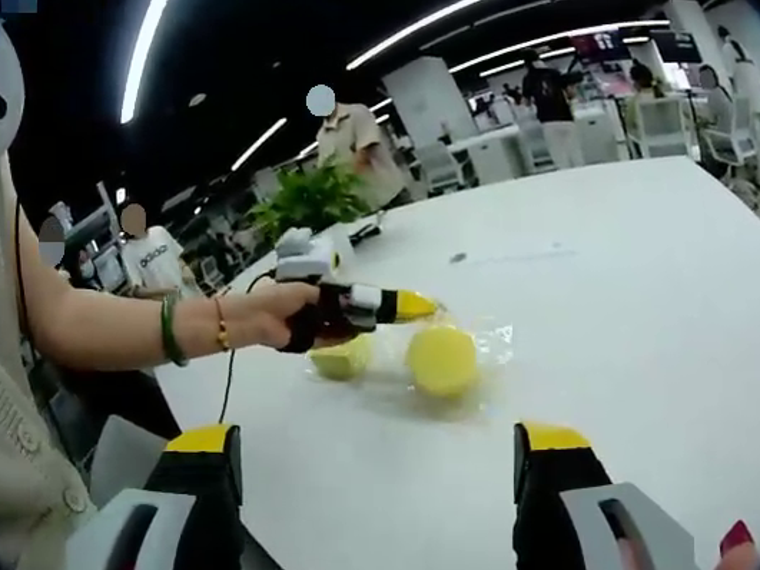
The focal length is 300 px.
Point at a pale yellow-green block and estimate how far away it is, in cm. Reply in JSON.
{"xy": [342, 361], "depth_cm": 42.8}
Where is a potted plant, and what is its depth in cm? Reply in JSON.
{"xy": [314, 199], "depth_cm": 83.1}
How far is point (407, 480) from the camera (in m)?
0.252
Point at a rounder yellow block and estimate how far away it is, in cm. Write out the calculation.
Position in the image: (441, 351)
Opposite edges: (438, 325), (445, 397)
Size in the image = sqrt((445 - 438)**2 + (397 - 325)**2) = 72 px
Physical size ~ 8.0 cm
Depth = focal length * physical size / size in the image = 300 * 8.0 / 72 = 33.3 cm
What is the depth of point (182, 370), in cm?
82.8
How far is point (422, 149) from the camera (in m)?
3.244
